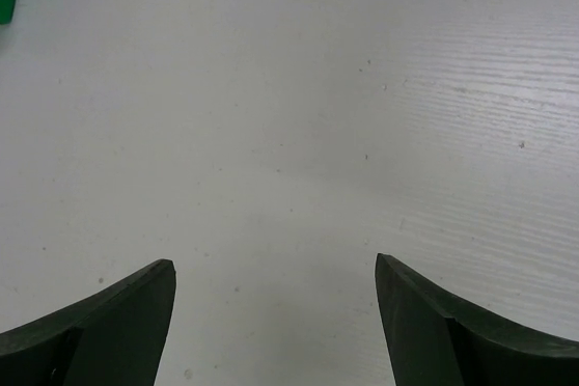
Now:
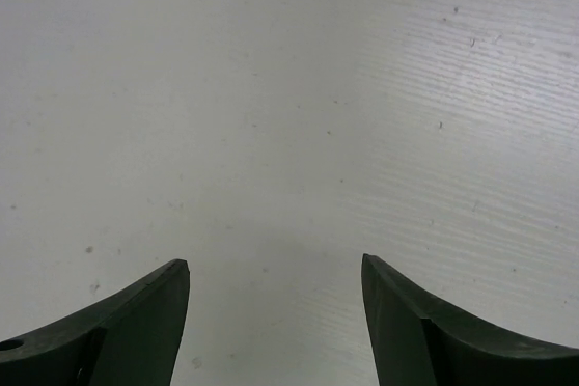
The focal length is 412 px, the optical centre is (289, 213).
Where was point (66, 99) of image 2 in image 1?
[80, 158]
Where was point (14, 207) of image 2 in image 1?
[43, 248]
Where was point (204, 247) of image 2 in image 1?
[188, 273]
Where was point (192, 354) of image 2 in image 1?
[183, 366]
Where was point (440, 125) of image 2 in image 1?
[365, 157]
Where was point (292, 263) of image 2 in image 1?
[257, 282]
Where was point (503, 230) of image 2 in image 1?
[427, 244]
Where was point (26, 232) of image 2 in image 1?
[53, 268]
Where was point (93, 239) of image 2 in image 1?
[103, 271]
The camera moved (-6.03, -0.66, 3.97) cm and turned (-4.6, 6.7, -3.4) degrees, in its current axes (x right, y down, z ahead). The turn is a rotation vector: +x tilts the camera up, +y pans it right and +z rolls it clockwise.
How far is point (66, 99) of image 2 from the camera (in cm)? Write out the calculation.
Match in image 1: (80, 158)
Lens distortion: small
With the camera's turn undone = (80, 158) rotated by (4.6, -6.7, 3.4) degrees = (16, 104)
Parallax in x = 16 - 66 = -50 px
Pixels from centre = 16 - 289 = -273 px
Depth = (focal length · move right - pixels from centre · move ahead) / parallax = (412 · (-6.03) - (-273) · 3.97) / (-50) = (-2484.36 - (-1083.81)) / (-50) = -1400.55 / (-50) = 28.0 cm
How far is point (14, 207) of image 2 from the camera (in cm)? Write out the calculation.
Match in image 1: (43, 248)
Lens distortion: small
With the camera's turn undone = (43, 248) rotated by (4.6, -6.7, 3.4) degrees = (-28, 199)
Parallax in x = -28 - 14 = -42 px
Pixels from centre = -28 - 289 = -317 px
Depth = (focal length · move right - pixels from centre · move ahead) / parallax = (412 · (-6.03) - (-317) · 3.97) / (-42) = (-2484.36 - (-1258.49)) / (-42) = -1225.87 / (-42) = 29.2 cm
